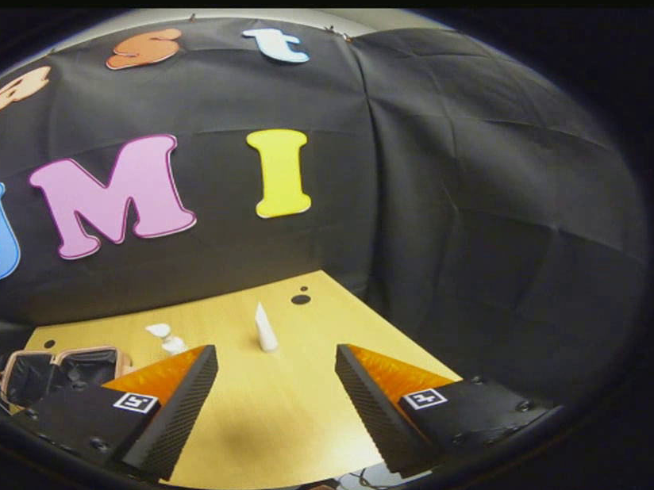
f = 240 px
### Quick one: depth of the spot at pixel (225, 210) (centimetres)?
About 56.0 centimetres.

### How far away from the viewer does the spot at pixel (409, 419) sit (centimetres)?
About 5.9 centimetres.

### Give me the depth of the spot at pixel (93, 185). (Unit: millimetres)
About 315 millimetres.

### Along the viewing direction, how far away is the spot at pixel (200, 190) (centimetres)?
About 50.0 centimetres.

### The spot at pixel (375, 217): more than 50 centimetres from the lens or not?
Yes.

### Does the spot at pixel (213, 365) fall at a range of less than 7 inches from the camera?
Yes.

